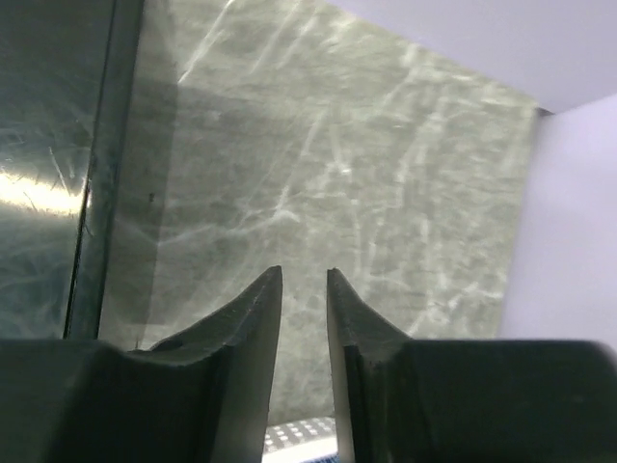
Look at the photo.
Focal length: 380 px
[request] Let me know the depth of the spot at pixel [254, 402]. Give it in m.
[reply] 0.090 meters
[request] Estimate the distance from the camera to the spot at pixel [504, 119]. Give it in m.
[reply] 0.402 meters
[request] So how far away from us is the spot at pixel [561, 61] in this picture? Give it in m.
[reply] 0.354 meters
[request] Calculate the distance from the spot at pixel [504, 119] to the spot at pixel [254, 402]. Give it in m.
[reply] 0.412 meters
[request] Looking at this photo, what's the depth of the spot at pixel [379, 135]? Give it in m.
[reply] 0.354 meters
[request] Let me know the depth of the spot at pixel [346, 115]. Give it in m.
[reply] 0.344 meters
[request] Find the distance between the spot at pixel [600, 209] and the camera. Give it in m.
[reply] 0.358 meters
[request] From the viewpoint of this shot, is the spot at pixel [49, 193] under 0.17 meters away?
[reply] Yes
